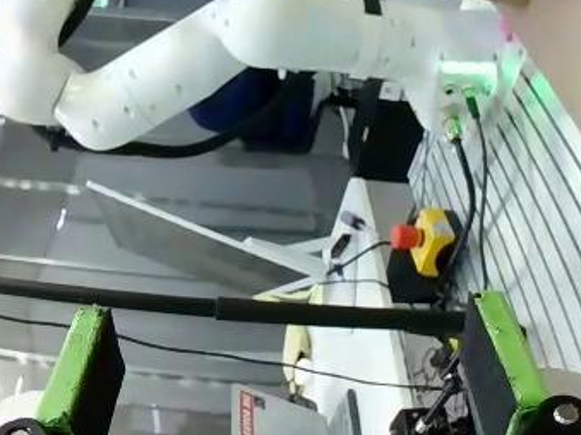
Prompt: Need the farther of the spot at (359,91) and the spot at (52,269) from the camera.
Response: The spot at (52,269).

Prompt: I'd like to know the distance between the spot at (52,269) and the spot at (523,12). In inches, please.
Response: roughly 126 inches

Prompt: Is the spot at (523,12) nearer the camera than the spot at (503,256), or is it the reverse?
Response: The closer one is the spot at (523,12).

Prompt: How far is the spot at (518,175) away from the spot at (503,256), in inches?
Response: I get 4 inches.

Prompt: Range to the spot at (204,76), in inches?
Response: 31 inches from the camera.

Prompt: Not the pixel distance, the real one: how far is the spot at (64,26) from the spot at (204,76), in inches?
Response: Roughly 9 inches.

Prompt: From this vantage point, how far off is the spot at (518,175), in inches?
Response: 30 inches.

Prompt: How far back from the lens is the spot at (64,26), in inches?
Response: I'd estimate 33 inches.

